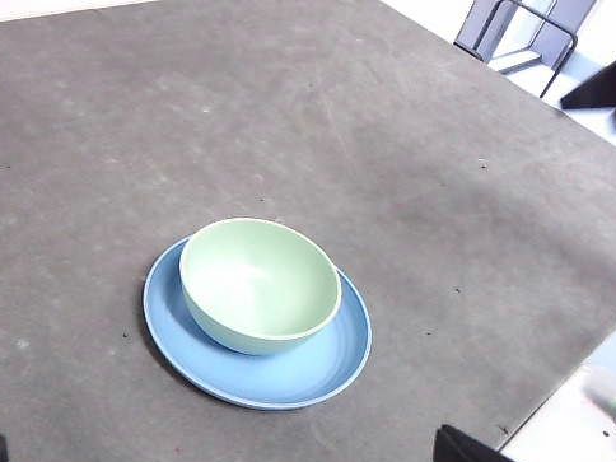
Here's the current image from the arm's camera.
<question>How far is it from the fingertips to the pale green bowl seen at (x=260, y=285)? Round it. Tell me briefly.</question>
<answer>Estimated at 16 inches.</answer>
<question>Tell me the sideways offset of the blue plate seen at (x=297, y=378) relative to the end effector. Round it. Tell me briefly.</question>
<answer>2 inches right, more or less.</answer>
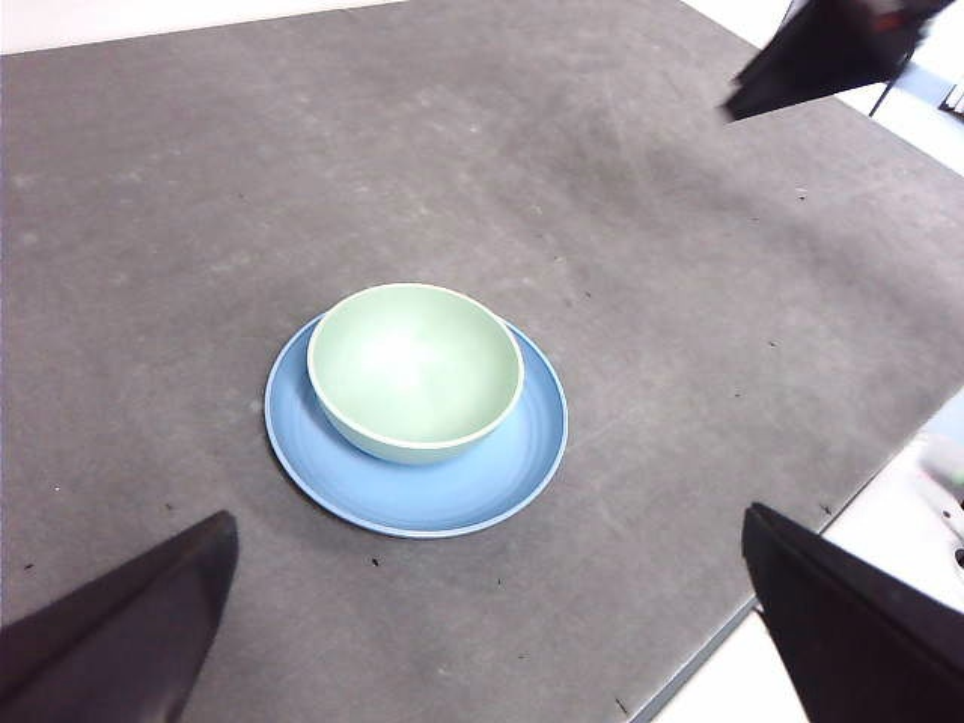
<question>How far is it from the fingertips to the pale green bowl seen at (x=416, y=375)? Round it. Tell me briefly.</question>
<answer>Estimated at 15 inches.</answer>
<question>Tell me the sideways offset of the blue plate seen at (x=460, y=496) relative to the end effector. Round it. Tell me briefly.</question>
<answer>1 inch left, more or less.</answer>
